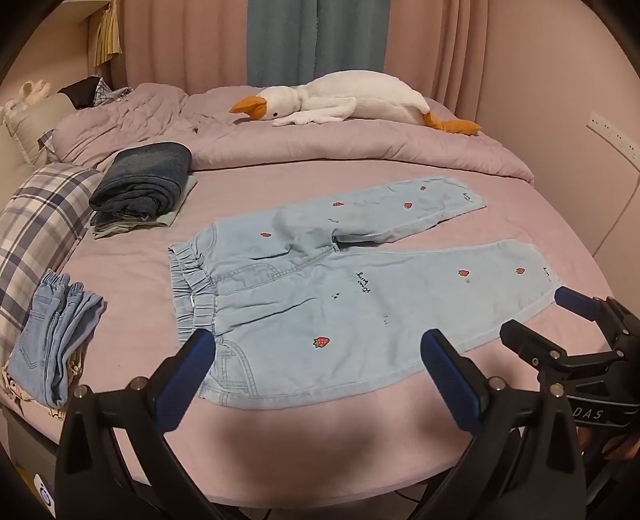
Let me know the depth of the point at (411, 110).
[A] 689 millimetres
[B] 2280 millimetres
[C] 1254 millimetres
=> A
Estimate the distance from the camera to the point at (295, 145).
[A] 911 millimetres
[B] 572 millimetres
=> B
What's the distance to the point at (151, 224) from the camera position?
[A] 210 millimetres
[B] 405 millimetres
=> B
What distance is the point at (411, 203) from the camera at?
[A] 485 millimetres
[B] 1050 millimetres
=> A
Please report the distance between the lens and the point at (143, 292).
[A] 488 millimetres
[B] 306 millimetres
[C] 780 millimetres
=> B
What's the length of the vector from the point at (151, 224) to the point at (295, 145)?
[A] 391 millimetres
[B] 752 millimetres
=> A
